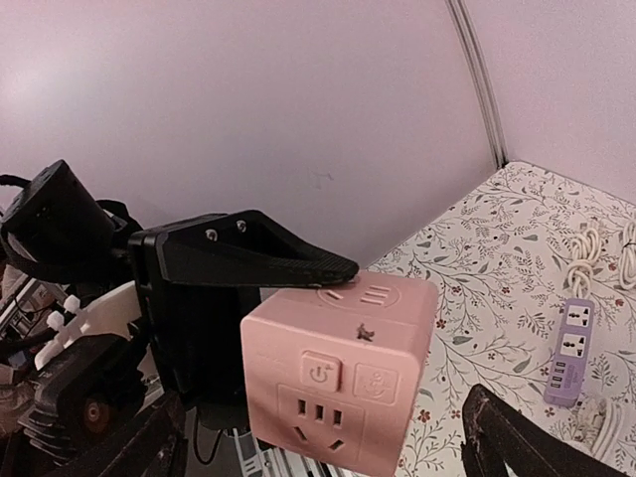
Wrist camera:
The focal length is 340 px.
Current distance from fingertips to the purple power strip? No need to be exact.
Something like 414 millimetres.
